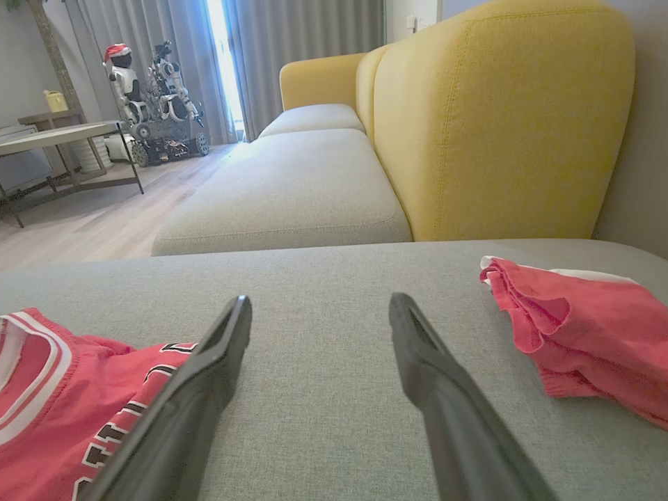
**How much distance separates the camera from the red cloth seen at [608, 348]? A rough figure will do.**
22 cm

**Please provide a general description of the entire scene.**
The view shows a grey and yellow sofa in a room with a wooden floor and grey curtains. Red garments lie on the grey seat to either side of two dark gripper fingers. In the background, robotic figures stand near the curtains, one of them wearing a red and white hat, with tables to the left.

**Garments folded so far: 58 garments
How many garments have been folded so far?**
So far, 58 garments have been folded.

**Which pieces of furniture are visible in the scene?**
A sofa and tables.

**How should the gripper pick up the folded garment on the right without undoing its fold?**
Grasp all layers together, gently.

